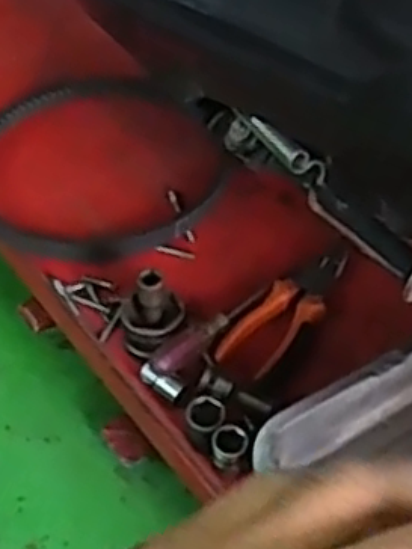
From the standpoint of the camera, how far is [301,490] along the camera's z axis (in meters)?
0.24

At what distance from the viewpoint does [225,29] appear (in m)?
0.56

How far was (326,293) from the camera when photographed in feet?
2.67

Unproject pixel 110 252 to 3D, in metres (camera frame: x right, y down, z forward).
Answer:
(-0.088, -0.020, 0.842)

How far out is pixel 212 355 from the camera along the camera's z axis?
0.75m

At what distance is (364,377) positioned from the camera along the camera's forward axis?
0.67 meters

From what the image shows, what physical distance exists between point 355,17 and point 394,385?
1.004ft

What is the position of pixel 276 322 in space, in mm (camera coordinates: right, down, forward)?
(58, 39, 777)

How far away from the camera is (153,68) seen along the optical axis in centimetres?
68.9

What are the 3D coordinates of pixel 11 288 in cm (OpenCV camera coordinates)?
(-21.5, 1.6, 100.2)

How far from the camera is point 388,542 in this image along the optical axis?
0.22 metres

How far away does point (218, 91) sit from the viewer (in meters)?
0.60

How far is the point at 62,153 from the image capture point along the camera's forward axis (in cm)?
98.3

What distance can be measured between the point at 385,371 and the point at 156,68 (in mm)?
278
